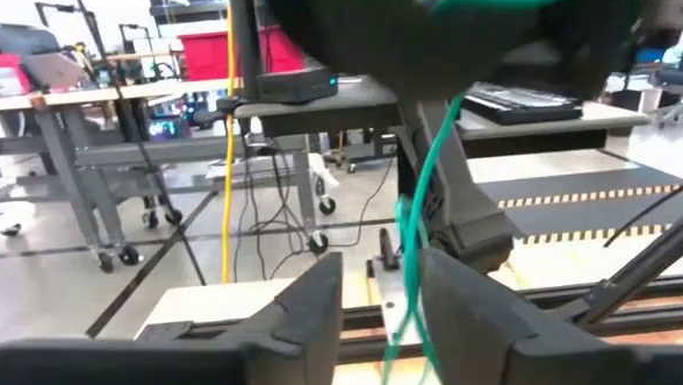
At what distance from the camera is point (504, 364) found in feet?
0.19

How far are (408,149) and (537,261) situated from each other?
1.029ft

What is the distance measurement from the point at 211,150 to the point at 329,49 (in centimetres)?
191.5

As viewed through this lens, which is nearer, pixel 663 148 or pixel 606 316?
pixel 606 316

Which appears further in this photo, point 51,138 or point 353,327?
point 51,138

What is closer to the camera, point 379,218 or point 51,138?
point 51,138

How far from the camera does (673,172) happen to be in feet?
8.78

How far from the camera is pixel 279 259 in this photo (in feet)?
6.96

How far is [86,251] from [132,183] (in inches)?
24.91

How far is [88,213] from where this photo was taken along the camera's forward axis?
2102 mm

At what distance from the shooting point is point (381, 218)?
8.226 ft

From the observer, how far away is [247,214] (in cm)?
274.7

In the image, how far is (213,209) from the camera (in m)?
2.93

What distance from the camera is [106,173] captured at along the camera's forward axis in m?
2.17

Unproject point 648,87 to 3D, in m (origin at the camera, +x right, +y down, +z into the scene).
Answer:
(3.045, -1.036, 3.630)

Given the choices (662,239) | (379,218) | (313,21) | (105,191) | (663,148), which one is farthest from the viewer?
(663,148)

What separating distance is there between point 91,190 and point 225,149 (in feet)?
2.75

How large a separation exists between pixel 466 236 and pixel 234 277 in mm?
1825

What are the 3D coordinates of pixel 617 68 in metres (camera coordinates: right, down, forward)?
(0.094, -0.042, 0.126)

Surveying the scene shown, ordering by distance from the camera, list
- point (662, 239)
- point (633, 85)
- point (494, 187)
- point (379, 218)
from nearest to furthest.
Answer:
1. point (662, 239)
2. point (379, 218)
3. point (494, 187)
4. point (633, 85)

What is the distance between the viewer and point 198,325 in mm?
471

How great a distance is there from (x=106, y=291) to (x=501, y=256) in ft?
7.14

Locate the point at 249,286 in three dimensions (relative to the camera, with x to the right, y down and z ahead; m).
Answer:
(-0.141, 0.144, 0.575)
